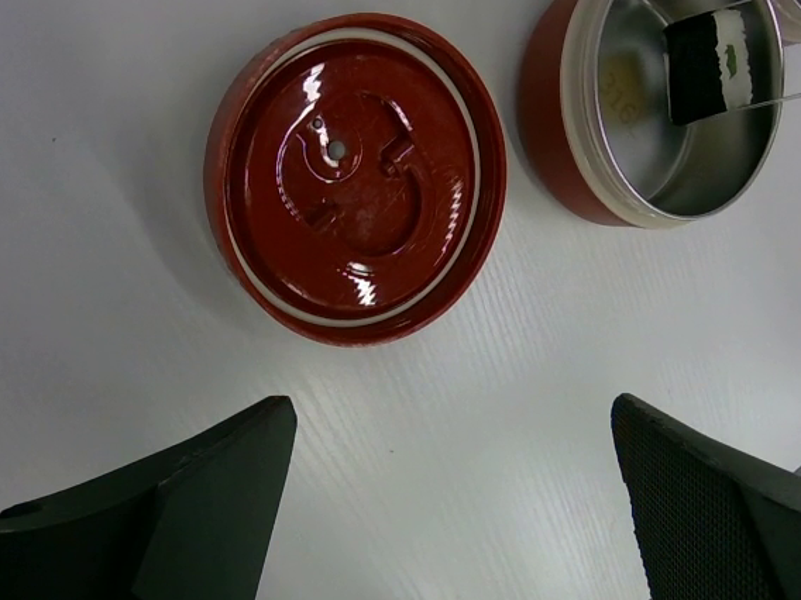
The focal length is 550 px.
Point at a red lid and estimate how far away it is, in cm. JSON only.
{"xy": [357, 158], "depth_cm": 20.1}
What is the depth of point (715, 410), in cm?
35.0
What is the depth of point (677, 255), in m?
0.311
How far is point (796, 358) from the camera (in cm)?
37.9
